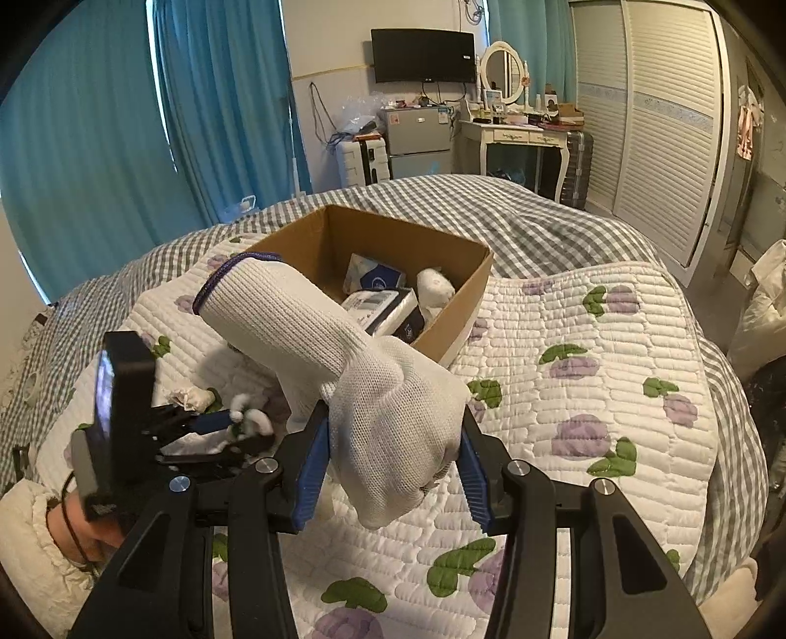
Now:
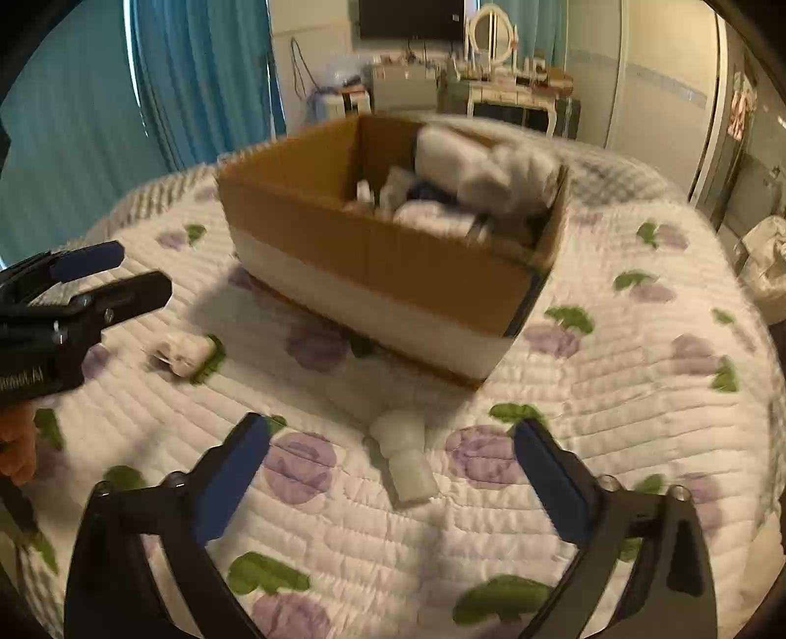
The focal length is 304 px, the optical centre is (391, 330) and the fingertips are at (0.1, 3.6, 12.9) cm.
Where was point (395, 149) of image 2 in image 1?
[361, 237]
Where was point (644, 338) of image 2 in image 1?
[539, 416]
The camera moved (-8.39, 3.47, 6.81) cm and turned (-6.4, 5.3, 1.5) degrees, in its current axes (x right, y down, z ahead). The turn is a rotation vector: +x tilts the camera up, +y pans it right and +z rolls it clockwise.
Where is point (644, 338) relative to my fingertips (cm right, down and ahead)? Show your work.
Match in image 1: (539, 416)
Lens distortion: too large to triangulate
Depth ≈ 16.4 cm
Right of the camera ≈ 18.4 cm
Down from the camera ≈ 0.6 cm
Offset = (right, down, depth) - fingertips = (18.4, 0.6, 16.4) - (0.1, 3.6, 12.9) = (18.3, -3.0, 3.5) cm
Would closing now pinch that exact spot? no
